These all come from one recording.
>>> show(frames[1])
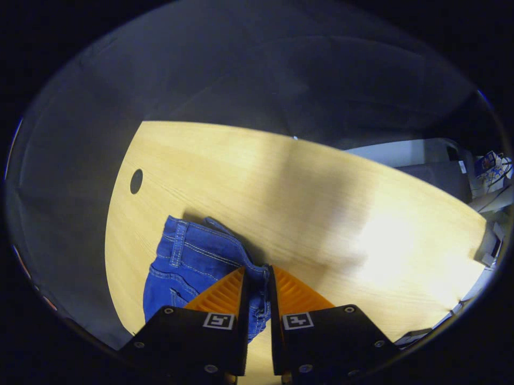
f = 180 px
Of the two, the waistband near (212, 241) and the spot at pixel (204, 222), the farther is the spot at pixel (204, 222).
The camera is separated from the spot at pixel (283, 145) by 0.171 m.
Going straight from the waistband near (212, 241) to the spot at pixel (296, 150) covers 0.130 m.
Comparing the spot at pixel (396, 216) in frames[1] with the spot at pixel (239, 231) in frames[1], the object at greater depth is the spot at pixel (239, 231) in frames[1].
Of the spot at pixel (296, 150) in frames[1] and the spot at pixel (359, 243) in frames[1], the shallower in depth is the spot at pixel (359, 243) in frames[1].
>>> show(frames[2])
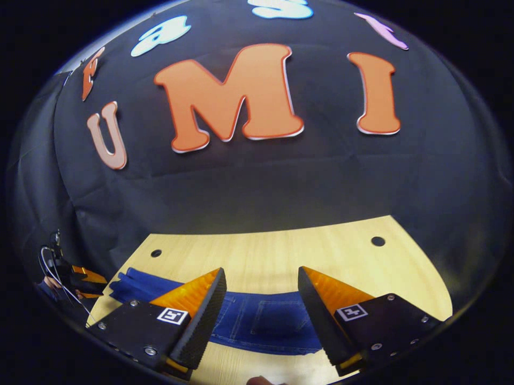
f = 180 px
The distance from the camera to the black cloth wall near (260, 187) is 0.502 m.
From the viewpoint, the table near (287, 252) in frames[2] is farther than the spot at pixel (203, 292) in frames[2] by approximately 0.397 m.
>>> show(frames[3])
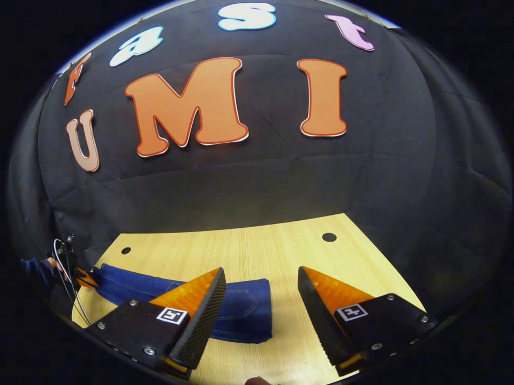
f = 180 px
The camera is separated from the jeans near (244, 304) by 0.323 m.
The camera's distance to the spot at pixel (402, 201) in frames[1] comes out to 0.113 m.
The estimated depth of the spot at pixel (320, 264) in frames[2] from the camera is 0.427 m.
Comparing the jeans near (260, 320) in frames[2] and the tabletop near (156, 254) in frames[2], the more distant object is the tabletop.
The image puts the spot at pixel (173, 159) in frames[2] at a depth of 0.461 m.
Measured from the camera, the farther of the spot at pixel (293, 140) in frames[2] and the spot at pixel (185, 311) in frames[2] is the spot at pixel (293, 140) in frames[2].
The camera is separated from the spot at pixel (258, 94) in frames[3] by 0.419 m.
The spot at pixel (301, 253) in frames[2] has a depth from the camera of 0.487 m.
